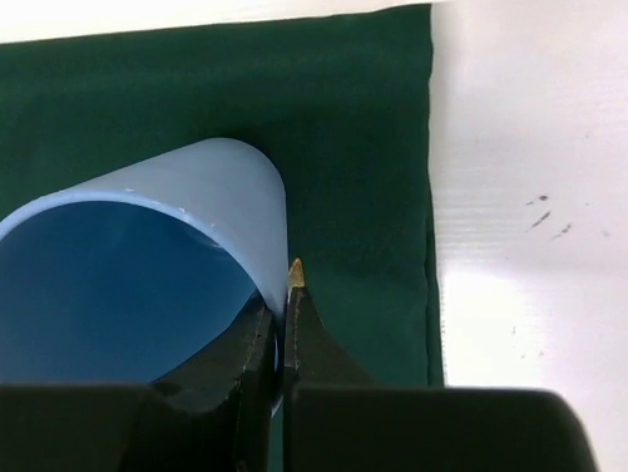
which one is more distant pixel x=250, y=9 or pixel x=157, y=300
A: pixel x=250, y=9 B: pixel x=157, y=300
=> A
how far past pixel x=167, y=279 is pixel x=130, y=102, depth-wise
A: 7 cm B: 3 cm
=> B
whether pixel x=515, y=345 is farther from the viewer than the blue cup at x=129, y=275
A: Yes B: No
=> A
